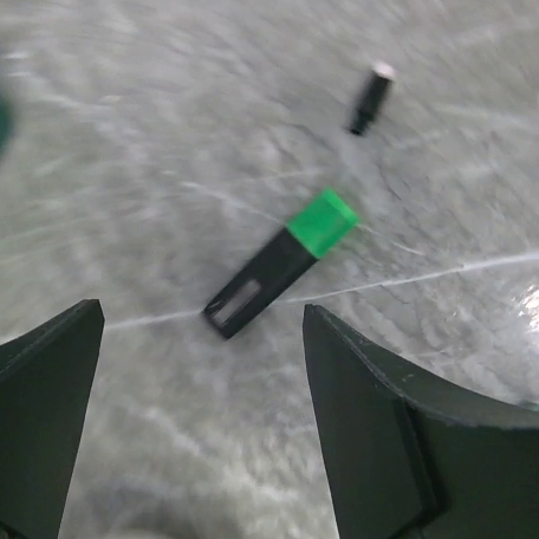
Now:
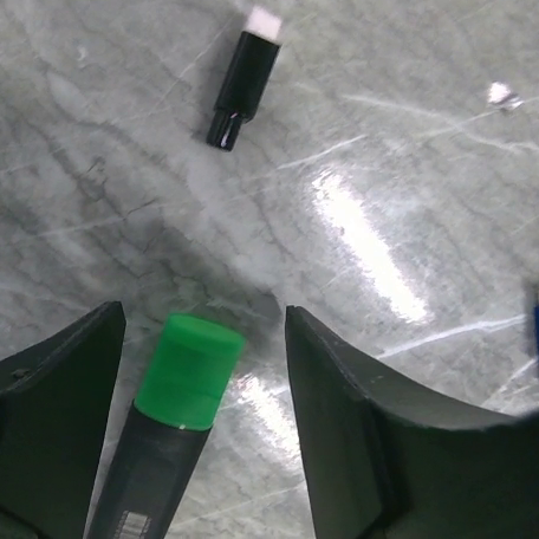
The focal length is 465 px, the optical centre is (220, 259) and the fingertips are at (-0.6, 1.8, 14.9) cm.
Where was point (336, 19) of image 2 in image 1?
[430, 67]
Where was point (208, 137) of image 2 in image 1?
[350, 129]
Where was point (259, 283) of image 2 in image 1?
[378, 213]
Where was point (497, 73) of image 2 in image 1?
out of view
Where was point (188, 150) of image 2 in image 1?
[341, 137]
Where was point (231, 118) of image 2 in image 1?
[363, 119]
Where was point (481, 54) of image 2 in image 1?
[533, 81]
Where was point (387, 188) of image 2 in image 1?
[465, 160]
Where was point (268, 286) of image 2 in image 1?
[383, 215]
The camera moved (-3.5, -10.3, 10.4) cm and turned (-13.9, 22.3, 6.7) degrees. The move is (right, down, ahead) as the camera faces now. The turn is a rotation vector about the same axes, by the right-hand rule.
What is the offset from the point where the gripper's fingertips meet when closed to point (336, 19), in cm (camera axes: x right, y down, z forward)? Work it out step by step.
Match in image 1: (430, 67)
Lens distortion: small
Corrected for the turn = (430, 67) rotated by (13.9, -22.3, -6.7) degrees = (219, -73)
Shift in x = 219 - 336 = -117 px
Pixels from centre = 219 - 220 = -1 px
Depth = (focal length * move right - pixels from centre * move ahead) / shift = (465 * (-3.5) - (-1) * 10.4) / (-117) = (-1627.5 - (-10.4)) / (-117) = -1617.1 / (-117) = 13.8 cm
Right of the camera = (x - centre x) * depth / focal length = (336 - 220) * 13.8 / 465 = 3.4 cm
Down from the camera = (y - centre y) * depth / focal length = (19 - 259) * 13.8 / 465 = -7.1 cm
From the fingertips = (right, down, depth) - fingertips = (3.4, -7.1, 13.8) - (-0.6, 1.8, 14.9) = (4.0, -8.9, -1.1) cm
Between the fingers? no
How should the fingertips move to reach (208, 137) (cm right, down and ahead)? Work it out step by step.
Match in image 1: (350, 129)
Lens distortion: small
Corrected for the turn = (350, 129) rotated by (13.9, -22.3, -6.7) degrees = (144, -5)
Shift in y = -5 - 137 = -142 px
Pixels from centre = -5 - 259 = -264 px
Depth = (focal length * move down - pixels from centre * move ahead) / shift = (465 * (-10.3) - (-264) * 10.4) / (-142) = (-4789.5 - (-2745.6)) / (-142) = -2043.9 / (-142) = 14.4 cm
Right of the camera = (x - centre x) * depth / focal length = (208 - 220) * 14.4 / 465 = -0.4 cm
Down from the camera = (y - centre y) * depth / focal length = (137 - 259) * 14.4 / 465 = -3.8 cm
From the fingertips = (right, down, depth) - fingertips = (-0.4, -3.8, 14.4) - (-0.6, 1.8, 14.9) = (0.2, -5.6, -0.5) cm
Between the fingers? no
